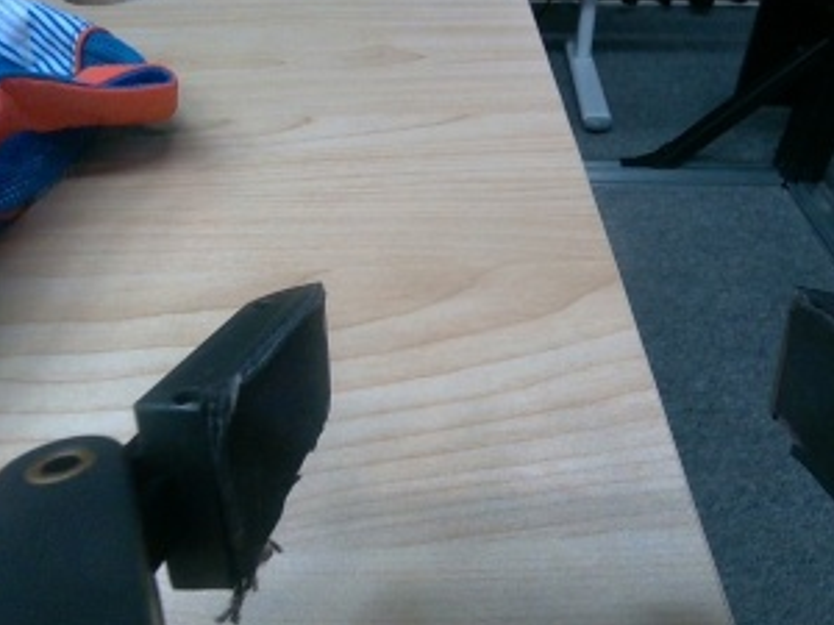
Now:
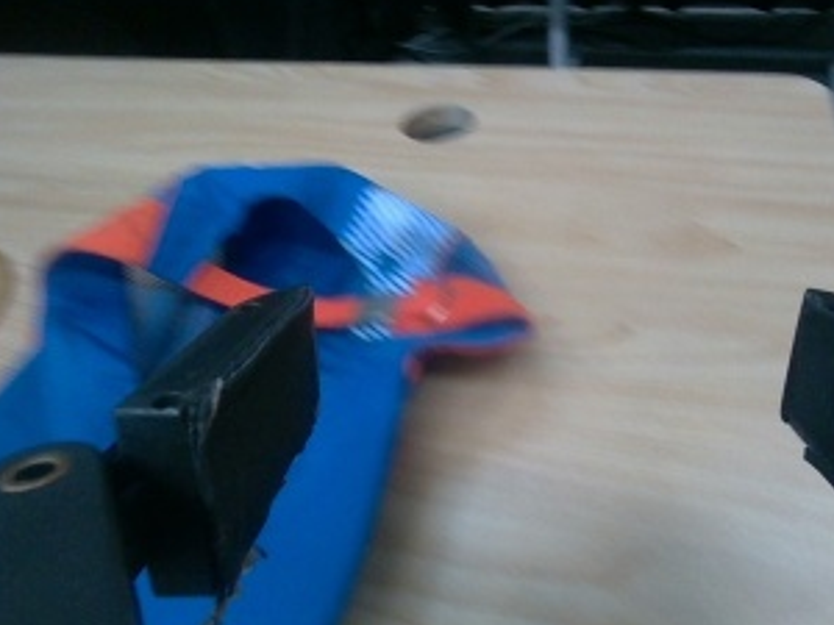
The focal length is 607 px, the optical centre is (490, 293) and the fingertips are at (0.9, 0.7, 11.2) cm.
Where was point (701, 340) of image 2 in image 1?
[386, 119]
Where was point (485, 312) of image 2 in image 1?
[117, 72]
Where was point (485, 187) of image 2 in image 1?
[162, 36]
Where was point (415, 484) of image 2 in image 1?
[47, 266]
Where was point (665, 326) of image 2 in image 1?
[350, 113]
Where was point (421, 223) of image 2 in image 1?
[51, 18]
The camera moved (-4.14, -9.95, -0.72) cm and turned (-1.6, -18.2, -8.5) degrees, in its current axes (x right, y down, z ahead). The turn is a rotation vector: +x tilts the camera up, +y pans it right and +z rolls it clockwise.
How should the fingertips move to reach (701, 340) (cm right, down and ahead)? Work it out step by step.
In image 1: (386, 119)
Lens distortion: small
Without the rotation = (386, 119) rotated by (1.6, 18.2, 8.5) degrees = (608, 101)
Shift in y = 101 - 340 = -239 px
Pixels from centre = 101 - 293 = -192 px
Depth = (focal length * move down - pixels from centre * move ahead) / shift = (607 * (-9.95) - (-192) * (-0.72)) / (-239) = (-6039.65 - 138.24) / (-239) = -6177.89 / (-239) = 25.8 cm
Right of the camera = (x - centre x) * depth / focal length = (701 - 490) * 25.8 / 607 = 9.0 cm
Down from the camera = (y - centre y) * depth / focal length = (340 - 293) * 25.8 / 607 = 2.0 cm
From the fingertips = (right, down, depth) - fingertips = (9.0, 2.0, 25.8) - (0.9, 0.7, 11.2) = (8.1, 1.3, 14.6) cm
Between the fingers? no
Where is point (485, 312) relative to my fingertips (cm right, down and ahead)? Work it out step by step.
In image 1: (117, 72)
Lens distortion: small
Without the rotation = (117, 72) rotated by (1.6, 18.2, 8.5) degrees = (375, 46)
Shift in y = 46 - 312 = -266 px
Pixels from centre = 46 - 293 = -247 px
Depth = (focal length * move down - pixels from centre * move ahead) / shift = (607 * (-9.95) - (-247) * (-0.72)) / (-266) = (-6039.65 - 177.84) / (-266) = -6217.49 / (-266) = 23.4 cm
Right of the camera = (x - centre x) * depth / focal length = (485 - 490) * 23.4 / 607 = -0.2 cm
Down from the camera = (y - centre y) * depth / focal length = (312 - 293) * 23.4 / 607 = 0.7 cm
From the fingertips = (right, down, depth) - fingertips = (-0.2, 0.7, 23.4) - (0.9, 0.7, 11.2) = (-1.1, 0.0, 12.2) cm
Between the fingers? no
